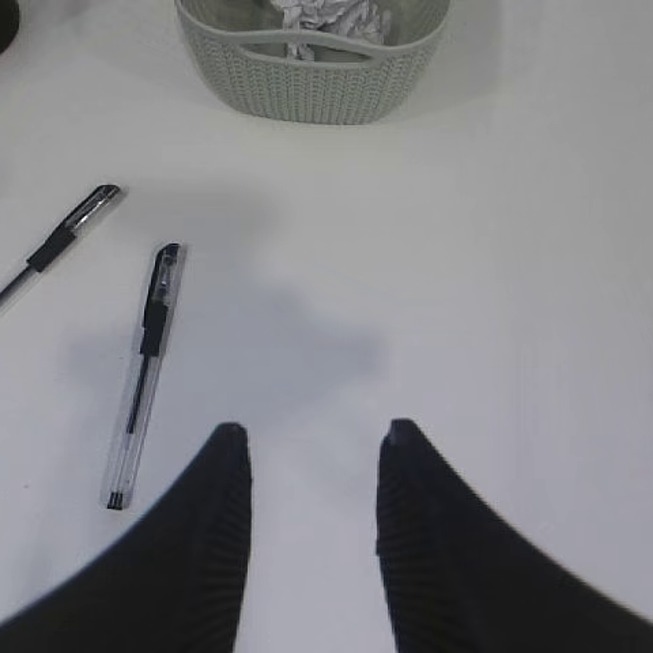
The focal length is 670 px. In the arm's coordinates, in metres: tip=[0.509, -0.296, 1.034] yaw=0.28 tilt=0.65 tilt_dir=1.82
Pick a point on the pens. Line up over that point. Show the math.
Pens: pixel (17, 283)
Going straight down, the gripper lands at: (292, 450)
Gap right in the picture ≈ -0.158 m
Gap up in the picture ≈ 0.094 m
Picture right, in the arm's axes = (cos(yaw), sin(yaw)) = (cos(0.28), sin(0.28)) = (0.961, 0.276)
Picture up, in the arm's axes = (-sin(yaw), cos(yaw)) = (-0.276, 0.961)
Move = gap right × picture right + gap up × picture up = -0.158 × (0.961, 0.276) + 0.094 × (-0.276, 0.961) = (-0.178, 0.047) m
New position = tip + move = (0.509, -0.296) + (-0.178, 0.047) = (0.331, -0.249) m
Length of the move = √((-0.178)² + 0.047²) = 0.184 m
Lined up to begin with (within 0.02 m)? 0.184 ≥ 0.02, so no
